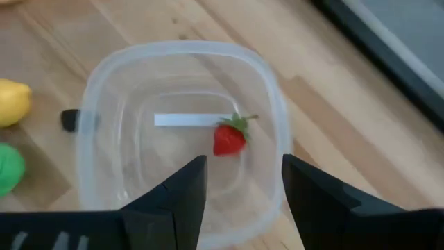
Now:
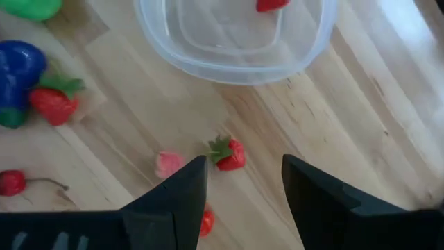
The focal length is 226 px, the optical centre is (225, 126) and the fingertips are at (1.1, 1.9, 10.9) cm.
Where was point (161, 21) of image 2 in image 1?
[120, 174]
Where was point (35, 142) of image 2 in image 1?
out of view
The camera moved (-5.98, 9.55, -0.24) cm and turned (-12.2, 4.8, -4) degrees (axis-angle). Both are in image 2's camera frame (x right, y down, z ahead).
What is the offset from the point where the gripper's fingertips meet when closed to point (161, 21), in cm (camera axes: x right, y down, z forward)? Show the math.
Same point in image 1: (120, 174)
Lens distortion: small
Without the rotation = (120, 174) rotated by (12.2, -4.8, 4) degrees = (97, 118)
Disparity in y = 118 − 21 = 97 px
Pixels from centre = 118 − 126 = -8 px
Depth = (focal length × move down − pixels from centre × move ahead) ÷ disparity = (226 × 9.55 − (-8) × (-0.24)) ÷ 97 = (2158.3 − 1.92) ÷ 97 = 2156.38 ÷ 97 = 22.2 cm
Right of the camera ≈ -6.4 cm
Down from the camera ≈ -10.5 cm
Offset = (right, down, depth) − fingertips = (-6.4, -10.5, 22.2) − (1.1, 1.9, 10.9) = (-7.5, -12.4, 11.3) cm
Would closing now pinch that exact spot? no
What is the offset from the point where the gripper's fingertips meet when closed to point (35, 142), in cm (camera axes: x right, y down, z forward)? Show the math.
Same point in image 1: out of view, so can't triangulate
Estimated depth ≈ 20.7 cm
Right of the camera ≈ -17.7 cm
Down from the camera ≈ 1.5 cm
Offset = (right, down, depth) − fingertips = (-17.7, 1.5, 20.7) − (1.1, 1.9, 10.9) = (-18.8, -0.4, 9.8) cm
Would closing now pinch that exact spot? no
